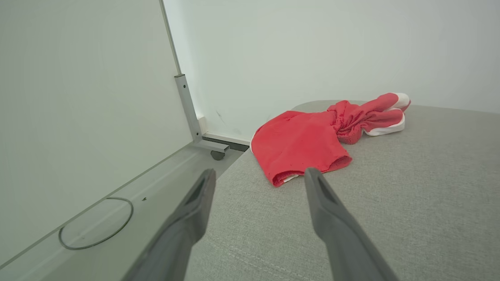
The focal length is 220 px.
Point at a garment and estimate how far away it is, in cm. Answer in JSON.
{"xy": [296, 145], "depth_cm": 35.7}
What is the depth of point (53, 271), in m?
0.615
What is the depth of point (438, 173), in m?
0.281
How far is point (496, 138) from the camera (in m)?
0.319
